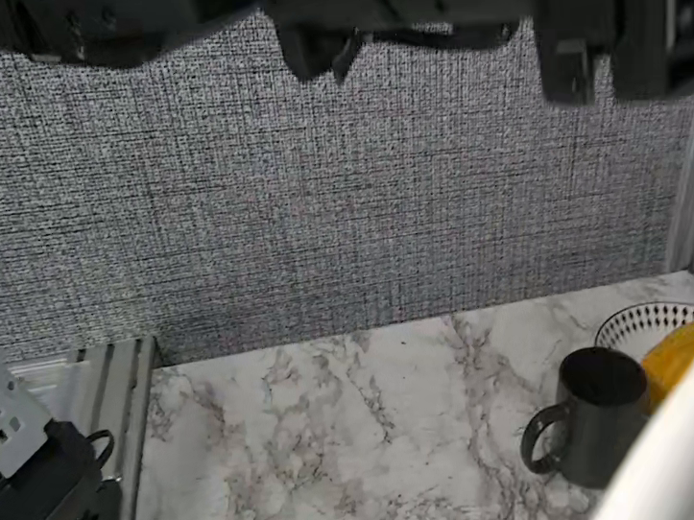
**Find the depth of point <331, 348>. I need it in cm.**
78.2 centimeters

**Measure the straight-line distance from point <127, 352> to point <282, 244>. I need it in cm.**
20.7 centimeters

**How much distance separates the camera from point <127, 352> in cm?**
80.2 centimeters

**From the camera, how far is point <202, 224> in cm?**
77.7 centimeters

**what is distance of point <282, 244> to the camera
I need it in cm.**
80.1 centimeters

**What's the camera's distance to point <62, 348> in cm?**
82.1 centimeters

**Work out how far point <645, 217> is from point <62, 348>. I need it in cm.**
75.7 centimeters

**What's the camera depth reading for point <645, 217> in cm?**
85.9 centimeters

